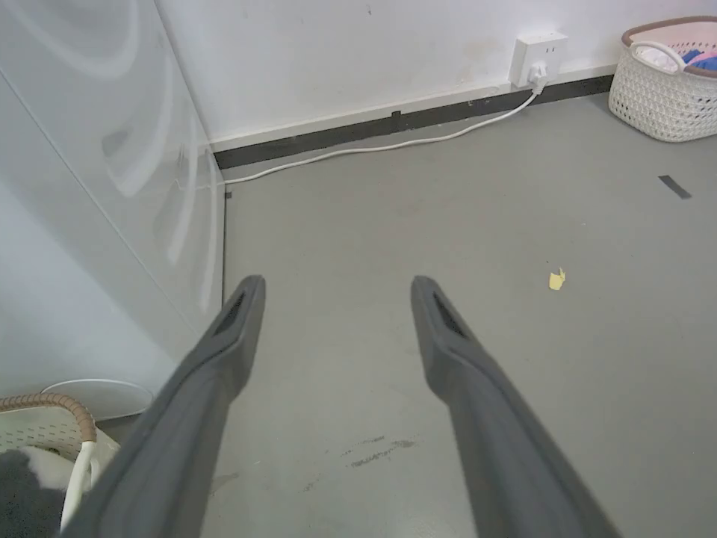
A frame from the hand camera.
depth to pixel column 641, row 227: 62.2 cm
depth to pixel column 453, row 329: 9.4 cm
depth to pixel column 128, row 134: 33.9 cm
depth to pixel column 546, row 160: 73.8 cm
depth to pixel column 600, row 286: 55.5 cm
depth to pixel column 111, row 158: 29.7 cm
